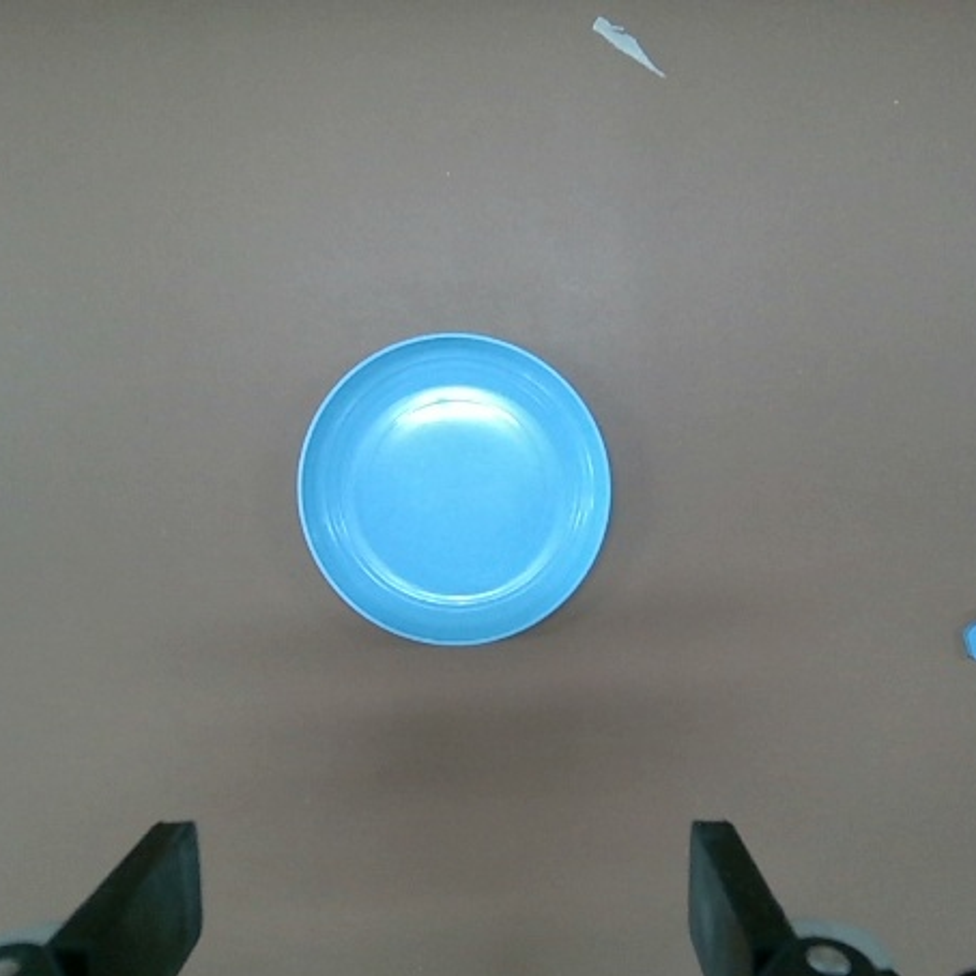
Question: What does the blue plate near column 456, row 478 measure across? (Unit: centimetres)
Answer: 19.6 centimetres

